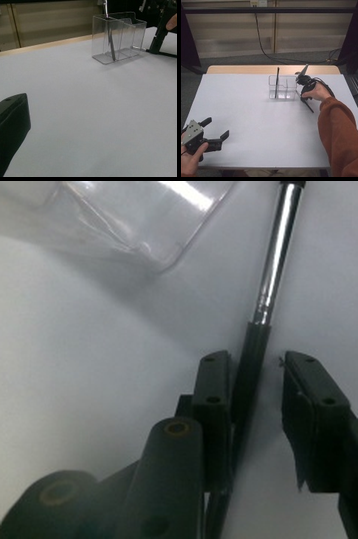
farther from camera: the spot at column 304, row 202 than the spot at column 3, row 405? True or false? false
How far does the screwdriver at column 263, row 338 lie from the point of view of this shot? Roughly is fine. It's 9 centimetres away.
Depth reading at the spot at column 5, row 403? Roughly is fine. Approximately 12 centimetres.
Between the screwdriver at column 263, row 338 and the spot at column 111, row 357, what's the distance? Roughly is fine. I get 5 centimetres.
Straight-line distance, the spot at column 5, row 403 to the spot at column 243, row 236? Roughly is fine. It comes to 10 centimetres.
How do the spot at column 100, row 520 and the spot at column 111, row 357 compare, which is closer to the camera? Going with the spot at column 100, row 520.
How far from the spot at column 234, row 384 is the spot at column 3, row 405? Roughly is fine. Around 8 centimetres, point to point.
